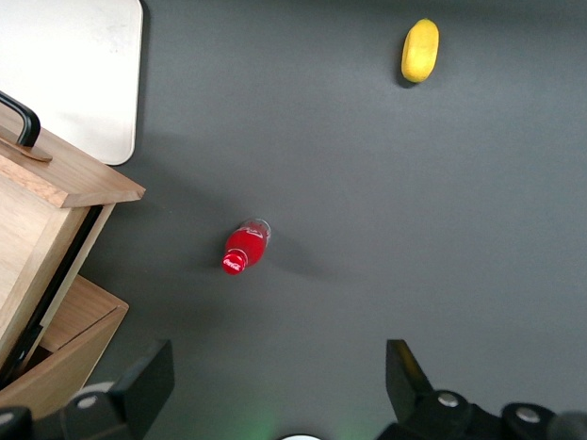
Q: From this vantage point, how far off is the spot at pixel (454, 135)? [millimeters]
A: About 588 millimeters.
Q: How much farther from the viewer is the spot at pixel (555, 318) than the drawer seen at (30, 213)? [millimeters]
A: About 240 millimeters.
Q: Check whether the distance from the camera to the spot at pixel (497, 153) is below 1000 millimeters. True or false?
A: True.
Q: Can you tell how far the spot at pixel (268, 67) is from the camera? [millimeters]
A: About 578 millimeters.
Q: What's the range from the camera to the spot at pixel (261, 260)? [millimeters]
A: About 627 millimeters.
